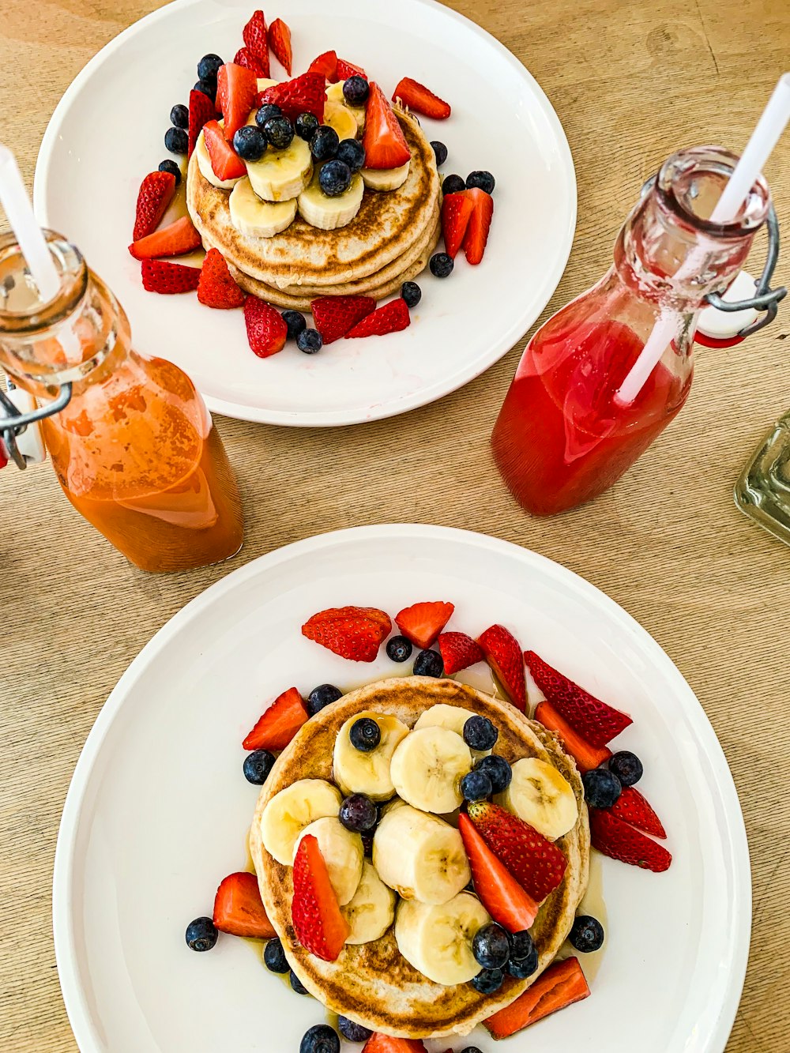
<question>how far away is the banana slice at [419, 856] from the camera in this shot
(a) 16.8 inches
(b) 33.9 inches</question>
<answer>a</answer>
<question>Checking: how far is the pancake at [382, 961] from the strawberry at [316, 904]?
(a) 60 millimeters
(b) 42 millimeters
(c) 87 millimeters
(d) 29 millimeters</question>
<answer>b</answer>
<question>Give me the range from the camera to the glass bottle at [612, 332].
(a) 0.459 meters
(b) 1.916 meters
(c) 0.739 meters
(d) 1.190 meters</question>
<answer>a</answer>
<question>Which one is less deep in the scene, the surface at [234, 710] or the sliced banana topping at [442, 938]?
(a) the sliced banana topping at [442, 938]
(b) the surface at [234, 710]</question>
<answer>a</answer>
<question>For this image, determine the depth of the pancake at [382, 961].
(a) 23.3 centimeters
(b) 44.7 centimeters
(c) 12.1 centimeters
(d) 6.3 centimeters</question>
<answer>b</answer>
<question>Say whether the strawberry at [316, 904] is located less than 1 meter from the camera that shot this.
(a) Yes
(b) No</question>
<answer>a</answer>
